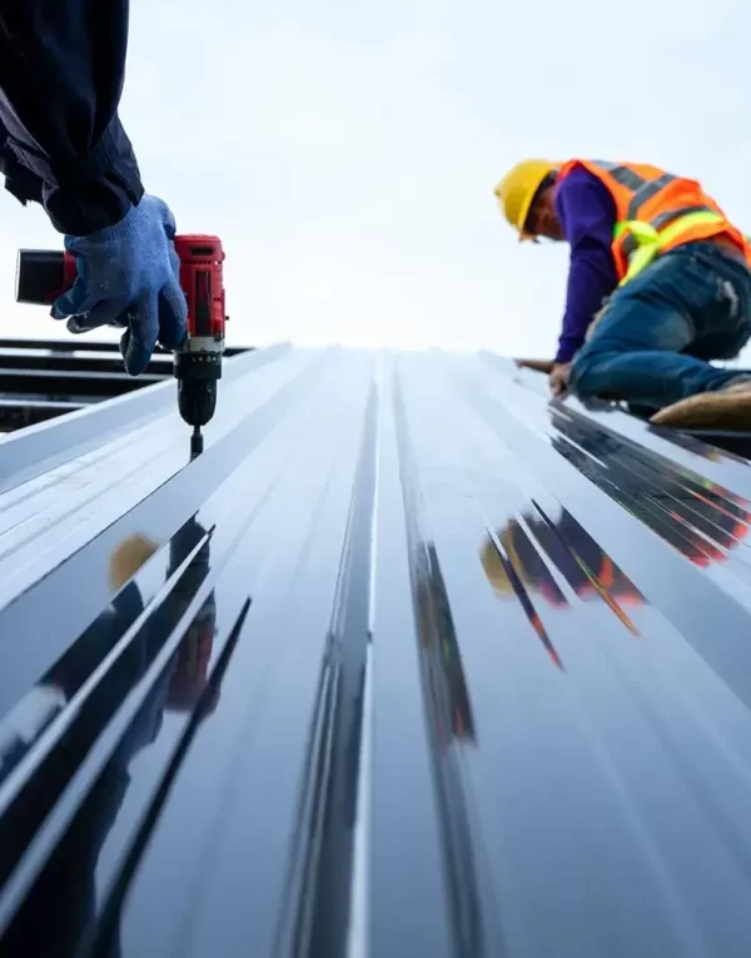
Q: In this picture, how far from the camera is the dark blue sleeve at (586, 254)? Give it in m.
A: Roughly 3.756 m.
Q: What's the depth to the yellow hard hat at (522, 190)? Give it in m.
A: Roughly 3.949 m.
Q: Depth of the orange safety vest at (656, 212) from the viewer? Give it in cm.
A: Roughly 360.1 cm.
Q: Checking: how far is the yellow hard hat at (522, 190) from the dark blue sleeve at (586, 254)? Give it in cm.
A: Roughly 33.2 cm.
